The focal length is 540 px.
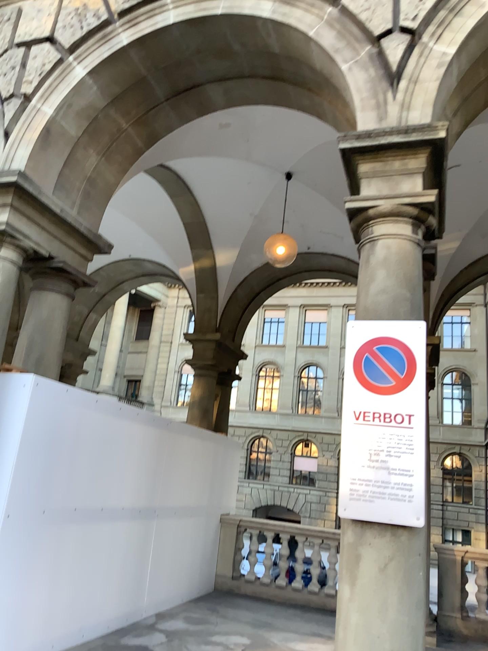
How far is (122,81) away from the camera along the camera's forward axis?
452cm

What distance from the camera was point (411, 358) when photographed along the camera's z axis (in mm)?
2748

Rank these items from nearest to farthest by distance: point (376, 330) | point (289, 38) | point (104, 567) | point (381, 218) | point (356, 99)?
point (376, 330)
point (381, 218)
point (356, 99)
point (289, 38)
point (104, 567)

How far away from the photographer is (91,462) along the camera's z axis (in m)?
4.84

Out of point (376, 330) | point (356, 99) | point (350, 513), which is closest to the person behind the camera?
point (350, 513)

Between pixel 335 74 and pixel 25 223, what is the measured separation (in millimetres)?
2583

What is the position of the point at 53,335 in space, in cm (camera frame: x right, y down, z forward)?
(-165, 15, 470)

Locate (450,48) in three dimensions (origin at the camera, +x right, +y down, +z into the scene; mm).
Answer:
(1270, -1658, 3307)

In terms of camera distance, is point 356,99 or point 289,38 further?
point 289,38

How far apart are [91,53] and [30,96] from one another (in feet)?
2.04

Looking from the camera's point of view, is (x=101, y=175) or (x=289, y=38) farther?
(x=101, y=175)

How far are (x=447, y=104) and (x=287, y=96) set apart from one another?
4.58ft

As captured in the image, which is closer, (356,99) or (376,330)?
(376,330)

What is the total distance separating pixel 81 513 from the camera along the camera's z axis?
4676mm

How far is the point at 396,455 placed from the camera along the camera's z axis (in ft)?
8.68

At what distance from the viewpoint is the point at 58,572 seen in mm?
4398

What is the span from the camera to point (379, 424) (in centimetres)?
272

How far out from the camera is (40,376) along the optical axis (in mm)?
4570

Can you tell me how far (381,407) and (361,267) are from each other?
2.86 feet

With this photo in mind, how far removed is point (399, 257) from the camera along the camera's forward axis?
3.08m

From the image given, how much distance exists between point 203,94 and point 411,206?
2.59 m

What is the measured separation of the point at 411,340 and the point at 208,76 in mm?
3174

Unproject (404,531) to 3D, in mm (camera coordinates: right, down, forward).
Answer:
(783, 1035, 2619)
